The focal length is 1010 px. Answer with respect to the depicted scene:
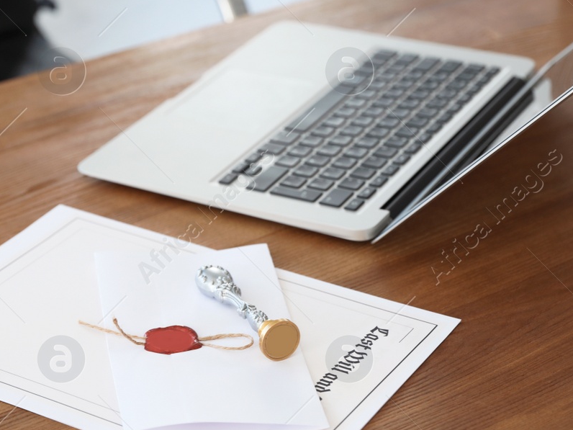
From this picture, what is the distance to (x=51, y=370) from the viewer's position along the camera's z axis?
2.29 feet

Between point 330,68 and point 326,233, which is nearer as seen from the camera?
point 326,233

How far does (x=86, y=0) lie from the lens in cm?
336

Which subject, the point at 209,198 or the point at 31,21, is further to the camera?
the point at 31,21

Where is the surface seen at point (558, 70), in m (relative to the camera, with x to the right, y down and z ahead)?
(0.27, -0.14, 1.04)

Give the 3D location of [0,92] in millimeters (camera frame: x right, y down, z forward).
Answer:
(-308, -132, 1071)

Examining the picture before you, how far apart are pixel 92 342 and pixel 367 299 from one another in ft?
0.69

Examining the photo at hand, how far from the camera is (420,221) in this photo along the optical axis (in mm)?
873

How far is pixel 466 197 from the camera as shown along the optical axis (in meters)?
0.91

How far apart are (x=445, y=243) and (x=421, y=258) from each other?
0.03 metres

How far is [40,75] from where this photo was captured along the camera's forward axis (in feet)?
3.59

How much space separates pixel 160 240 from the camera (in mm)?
842

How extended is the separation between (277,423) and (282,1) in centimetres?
281

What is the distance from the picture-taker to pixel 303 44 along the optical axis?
3.71ft

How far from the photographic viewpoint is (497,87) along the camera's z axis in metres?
1.02

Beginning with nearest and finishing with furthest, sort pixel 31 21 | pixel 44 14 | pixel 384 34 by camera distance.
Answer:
pixel 384 34 → pixel 31 21 → pixel 44 14

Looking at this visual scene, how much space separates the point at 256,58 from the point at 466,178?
0.29 meters

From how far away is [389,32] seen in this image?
1.19 metres

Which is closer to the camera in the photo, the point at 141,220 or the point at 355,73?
the point at 141,220

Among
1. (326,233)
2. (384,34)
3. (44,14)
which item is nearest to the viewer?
(326,233)

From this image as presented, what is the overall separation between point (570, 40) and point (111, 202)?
22.4 inches

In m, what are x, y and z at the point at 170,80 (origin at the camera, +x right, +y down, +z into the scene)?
(-0.12, -0.15, 1.09)

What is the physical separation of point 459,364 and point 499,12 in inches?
25.0
